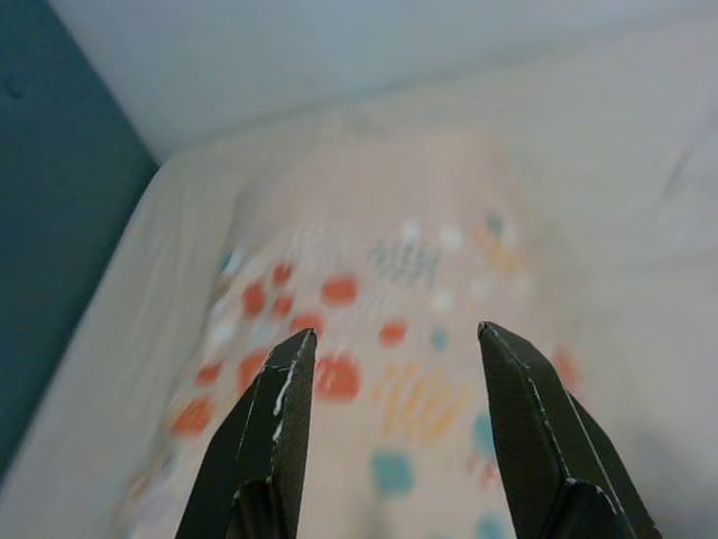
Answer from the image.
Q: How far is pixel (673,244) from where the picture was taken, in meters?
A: Along the camera's viewing axis, pixel (673,244) is 0.503 meters out.
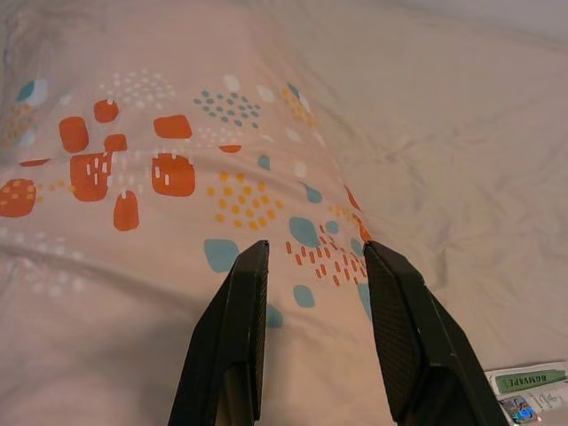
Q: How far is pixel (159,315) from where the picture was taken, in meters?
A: Along the camera's viewing axis, pixel (159,315) is 0.227 meters out.
